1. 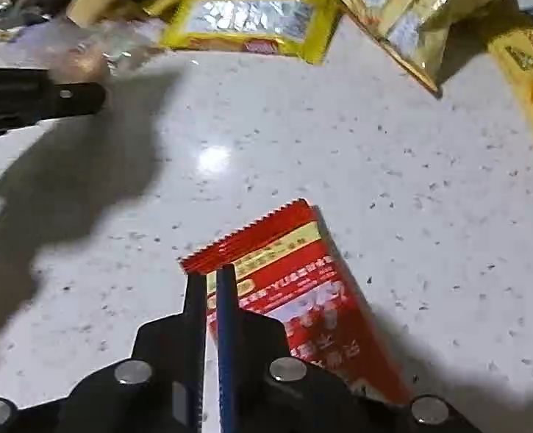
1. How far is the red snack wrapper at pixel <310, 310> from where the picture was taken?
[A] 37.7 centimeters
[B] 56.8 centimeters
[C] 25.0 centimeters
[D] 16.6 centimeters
D
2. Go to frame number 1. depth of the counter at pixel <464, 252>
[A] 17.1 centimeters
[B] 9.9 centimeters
A
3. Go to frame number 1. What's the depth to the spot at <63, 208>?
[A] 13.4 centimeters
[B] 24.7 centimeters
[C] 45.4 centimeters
B
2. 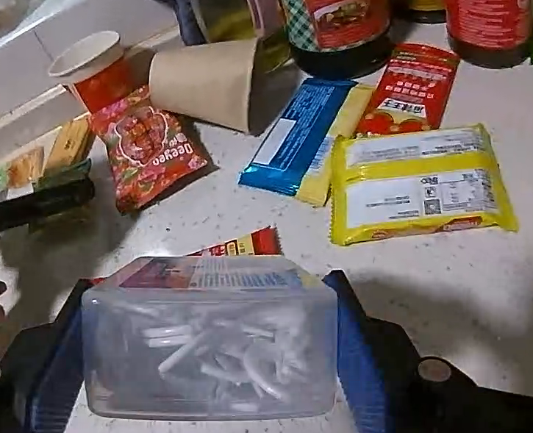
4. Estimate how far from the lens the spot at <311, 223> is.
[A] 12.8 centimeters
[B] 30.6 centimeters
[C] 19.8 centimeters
B
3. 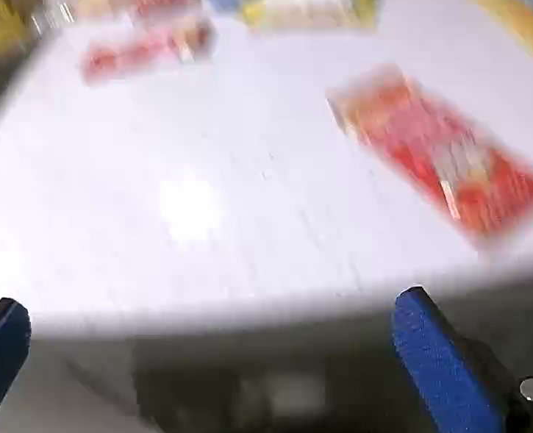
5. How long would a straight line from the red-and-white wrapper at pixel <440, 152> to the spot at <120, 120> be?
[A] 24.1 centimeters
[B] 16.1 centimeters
A
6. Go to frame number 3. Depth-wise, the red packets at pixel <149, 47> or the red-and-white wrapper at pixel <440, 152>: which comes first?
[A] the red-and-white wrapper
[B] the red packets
A
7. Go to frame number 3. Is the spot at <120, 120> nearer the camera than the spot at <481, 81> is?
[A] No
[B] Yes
A
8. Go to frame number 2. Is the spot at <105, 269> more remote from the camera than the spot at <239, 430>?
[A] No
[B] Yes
B
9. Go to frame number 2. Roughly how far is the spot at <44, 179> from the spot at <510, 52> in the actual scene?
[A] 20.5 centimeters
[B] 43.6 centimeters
B
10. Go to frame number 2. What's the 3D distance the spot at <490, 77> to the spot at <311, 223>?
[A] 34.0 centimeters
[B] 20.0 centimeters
B
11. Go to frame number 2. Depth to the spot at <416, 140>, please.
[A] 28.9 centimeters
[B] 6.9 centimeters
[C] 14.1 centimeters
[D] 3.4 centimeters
A
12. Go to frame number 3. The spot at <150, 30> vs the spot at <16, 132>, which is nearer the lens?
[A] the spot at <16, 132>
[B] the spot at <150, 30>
A
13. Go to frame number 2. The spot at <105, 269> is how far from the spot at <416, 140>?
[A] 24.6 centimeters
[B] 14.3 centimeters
A
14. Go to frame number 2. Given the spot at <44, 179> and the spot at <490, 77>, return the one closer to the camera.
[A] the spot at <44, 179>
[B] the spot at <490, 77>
B
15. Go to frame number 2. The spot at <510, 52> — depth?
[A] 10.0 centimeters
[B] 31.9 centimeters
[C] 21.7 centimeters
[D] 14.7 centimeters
B
